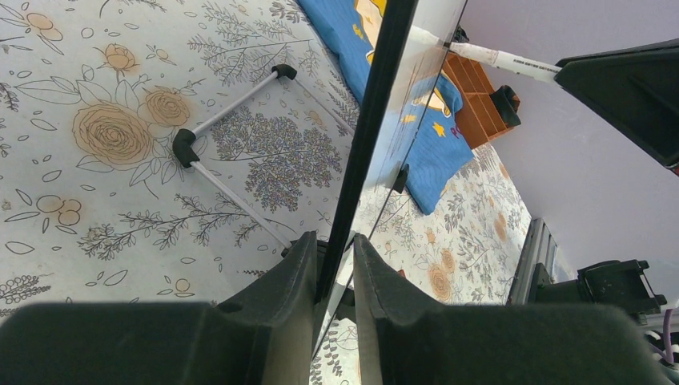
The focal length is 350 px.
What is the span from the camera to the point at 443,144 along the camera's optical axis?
1.602ft

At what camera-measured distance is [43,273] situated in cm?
14.8

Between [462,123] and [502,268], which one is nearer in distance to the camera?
[502,268]

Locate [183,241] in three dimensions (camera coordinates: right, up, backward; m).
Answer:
(-0.090, -0.026, -0.196)

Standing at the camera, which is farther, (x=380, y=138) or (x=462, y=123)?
(x=462, y=123)

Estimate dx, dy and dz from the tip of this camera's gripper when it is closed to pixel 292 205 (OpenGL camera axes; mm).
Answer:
(-35, 11, -118)

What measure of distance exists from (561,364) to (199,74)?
27.6cm

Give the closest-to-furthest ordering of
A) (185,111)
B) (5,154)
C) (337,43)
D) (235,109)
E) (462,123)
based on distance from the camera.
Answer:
(5,154)
(185,111)
(235,109)
(337,43)
(462,123)

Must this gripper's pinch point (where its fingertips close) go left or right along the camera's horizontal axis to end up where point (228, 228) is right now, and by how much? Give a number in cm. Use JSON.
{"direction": "left", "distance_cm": 7.0}

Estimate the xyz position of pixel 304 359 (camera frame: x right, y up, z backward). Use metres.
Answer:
(-0.011, -0.049, -0.102)

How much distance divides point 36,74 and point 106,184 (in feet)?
0.216

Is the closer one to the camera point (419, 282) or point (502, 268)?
point (419, 282)

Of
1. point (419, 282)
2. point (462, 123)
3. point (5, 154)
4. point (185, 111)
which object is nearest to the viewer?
point (5, 154)

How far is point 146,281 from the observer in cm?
17.4

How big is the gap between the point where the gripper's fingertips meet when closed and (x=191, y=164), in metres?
0.118

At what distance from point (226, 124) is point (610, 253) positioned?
0.883 metres

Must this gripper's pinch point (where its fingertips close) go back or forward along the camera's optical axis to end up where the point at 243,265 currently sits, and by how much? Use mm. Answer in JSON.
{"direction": "forward", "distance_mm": 68}

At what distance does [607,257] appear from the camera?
0.773 m

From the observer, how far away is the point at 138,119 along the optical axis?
20.5 centimetres

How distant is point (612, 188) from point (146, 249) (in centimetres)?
87.9

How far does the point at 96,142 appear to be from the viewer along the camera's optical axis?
0.183 m

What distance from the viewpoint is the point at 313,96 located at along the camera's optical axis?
0.344 m

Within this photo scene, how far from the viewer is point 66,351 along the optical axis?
1.19 inches

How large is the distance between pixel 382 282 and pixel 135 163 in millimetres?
170

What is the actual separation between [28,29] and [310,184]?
0.194 meters

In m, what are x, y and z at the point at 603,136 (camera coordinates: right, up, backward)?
(0.547, 0.123, -0.711)

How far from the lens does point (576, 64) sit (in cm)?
19.9
